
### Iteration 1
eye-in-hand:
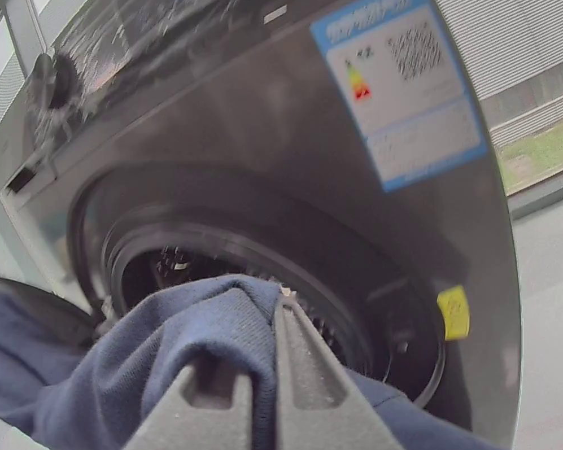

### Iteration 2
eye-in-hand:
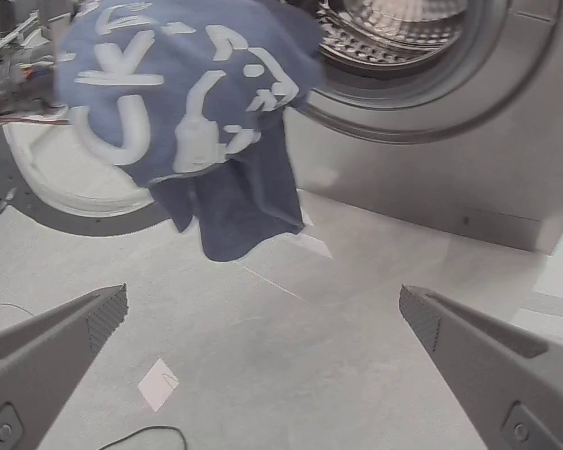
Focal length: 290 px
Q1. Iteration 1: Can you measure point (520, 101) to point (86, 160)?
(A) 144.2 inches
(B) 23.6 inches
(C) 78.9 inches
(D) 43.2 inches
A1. D

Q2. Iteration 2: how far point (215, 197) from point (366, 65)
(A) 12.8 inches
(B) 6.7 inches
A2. A

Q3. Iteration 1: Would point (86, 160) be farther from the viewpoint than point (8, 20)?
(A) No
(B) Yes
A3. A

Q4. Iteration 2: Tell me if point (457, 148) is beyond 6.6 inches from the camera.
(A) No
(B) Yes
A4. B

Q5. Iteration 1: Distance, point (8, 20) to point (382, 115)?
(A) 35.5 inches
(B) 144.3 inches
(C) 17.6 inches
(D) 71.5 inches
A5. D

